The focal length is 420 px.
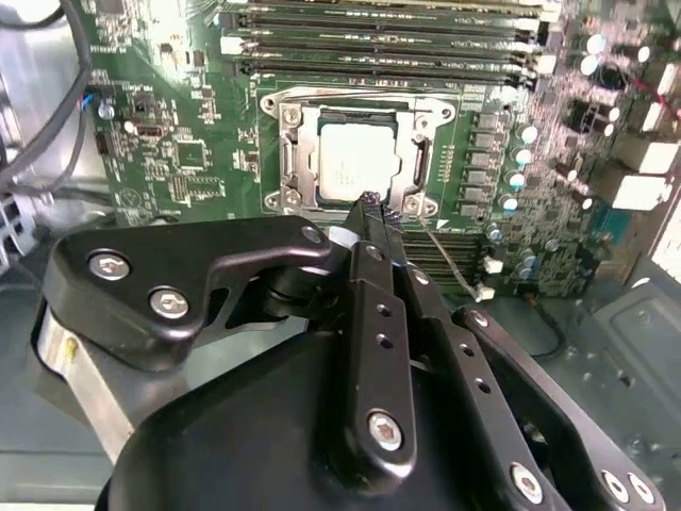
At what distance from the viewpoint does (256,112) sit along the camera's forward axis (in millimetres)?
225

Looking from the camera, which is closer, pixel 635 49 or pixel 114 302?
pixel 114 302

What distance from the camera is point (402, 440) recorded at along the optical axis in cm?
6.3

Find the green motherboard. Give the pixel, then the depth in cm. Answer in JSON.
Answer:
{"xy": [182, 149], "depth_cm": 23.5}

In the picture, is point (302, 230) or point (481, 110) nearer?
point (302, 230)

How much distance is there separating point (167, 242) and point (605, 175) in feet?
0.776

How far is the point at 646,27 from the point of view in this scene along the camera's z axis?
0.204 meters

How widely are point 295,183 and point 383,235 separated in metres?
0.111

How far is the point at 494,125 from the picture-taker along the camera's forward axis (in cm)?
22.2

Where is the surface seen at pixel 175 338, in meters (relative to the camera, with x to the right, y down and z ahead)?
(-0.026, 0.013, 0.066)

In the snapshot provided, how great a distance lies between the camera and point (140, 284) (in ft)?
0.232

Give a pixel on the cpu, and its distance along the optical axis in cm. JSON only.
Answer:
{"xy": [359, 166], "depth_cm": 23.1}

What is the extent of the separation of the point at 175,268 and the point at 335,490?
47mm

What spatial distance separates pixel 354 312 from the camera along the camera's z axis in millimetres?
88

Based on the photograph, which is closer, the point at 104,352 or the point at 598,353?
the point at 104,352

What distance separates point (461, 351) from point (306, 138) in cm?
16.2

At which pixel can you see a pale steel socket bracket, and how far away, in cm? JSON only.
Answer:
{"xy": [283, 161], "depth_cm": 23.2}

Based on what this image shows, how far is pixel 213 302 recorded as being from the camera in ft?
0.309

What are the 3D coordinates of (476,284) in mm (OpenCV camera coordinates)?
(88, 20, 270)

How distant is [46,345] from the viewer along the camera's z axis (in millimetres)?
75
